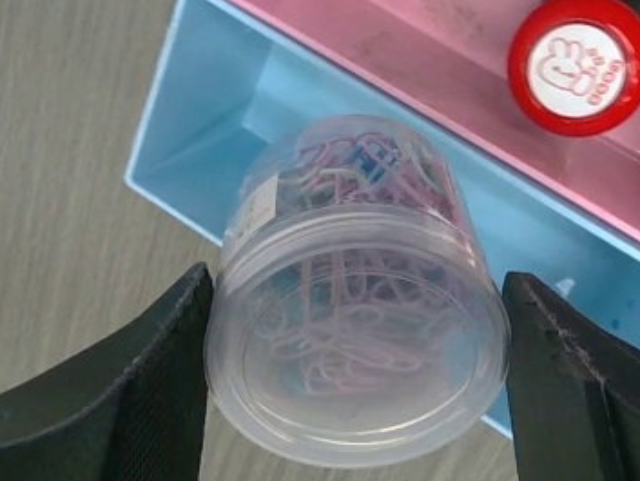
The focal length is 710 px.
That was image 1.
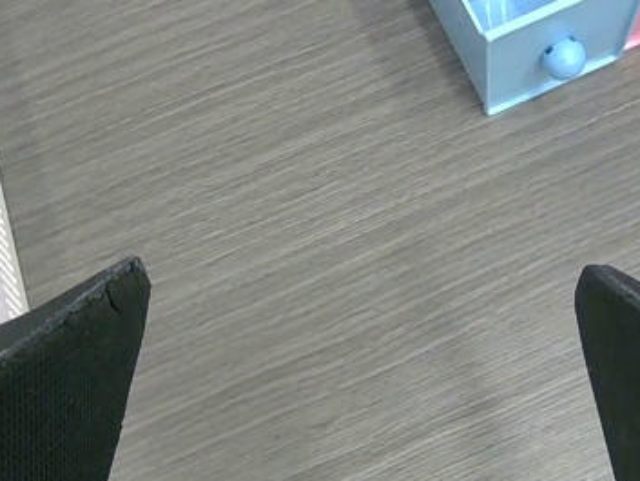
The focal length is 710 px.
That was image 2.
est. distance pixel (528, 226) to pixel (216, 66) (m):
0.179
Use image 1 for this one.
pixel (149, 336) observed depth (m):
0.106
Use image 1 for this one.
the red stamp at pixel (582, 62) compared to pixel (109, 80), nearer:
red stamp at pixel (582, 62)
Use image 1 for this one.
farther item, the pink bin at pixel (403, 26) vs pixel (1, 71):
pixel (1, 71)
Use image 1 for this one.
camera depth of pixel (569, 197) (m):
0.182
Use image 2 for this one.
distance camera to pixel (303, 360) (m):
0.325
